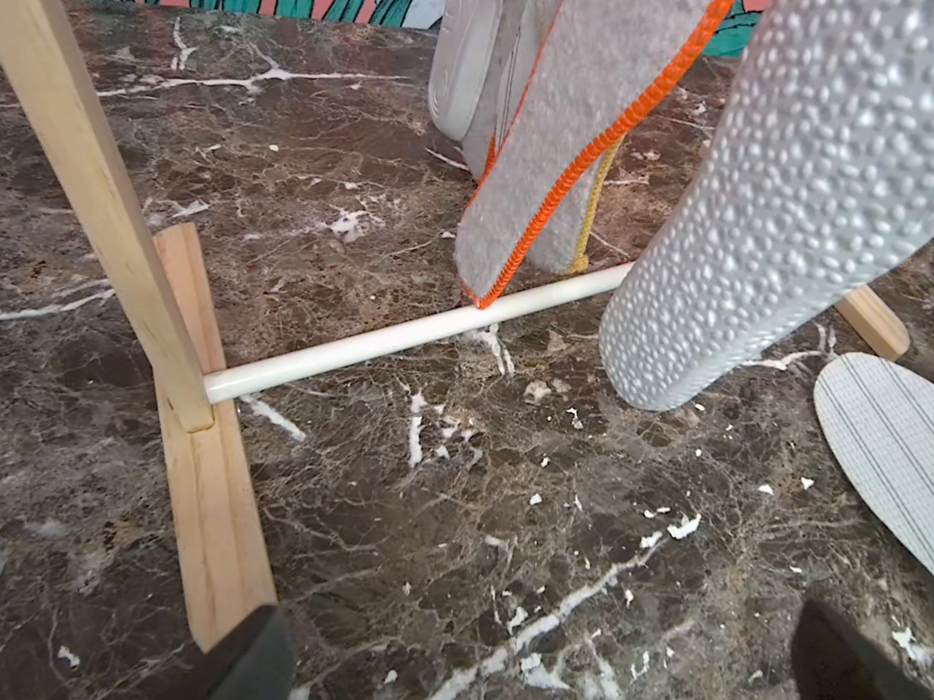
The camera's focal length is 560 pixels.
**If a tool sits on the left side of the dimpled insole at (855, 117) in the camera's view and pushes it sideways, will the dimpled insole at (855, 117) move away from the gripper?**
yes

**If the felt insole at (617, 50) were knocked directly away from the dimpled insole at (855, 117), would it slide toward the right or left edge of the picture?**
left

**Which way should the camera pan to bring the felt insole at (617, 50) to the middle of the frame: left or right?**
right

